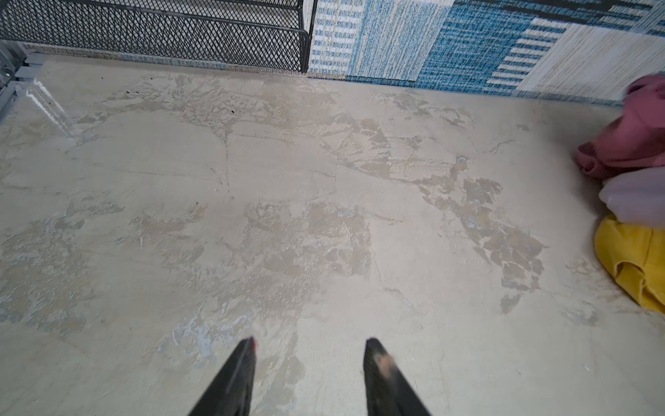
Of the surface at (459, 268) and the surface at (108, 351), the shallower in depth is the surface at (108, 351).
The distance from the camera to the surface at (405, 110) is 0.42 m.
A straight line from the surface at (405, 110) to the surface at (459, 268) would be 0.24 m long.
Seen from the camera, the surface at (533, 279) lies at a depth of 0.32 m.
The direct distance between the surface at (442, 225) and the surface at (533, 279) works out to 0.12 m.
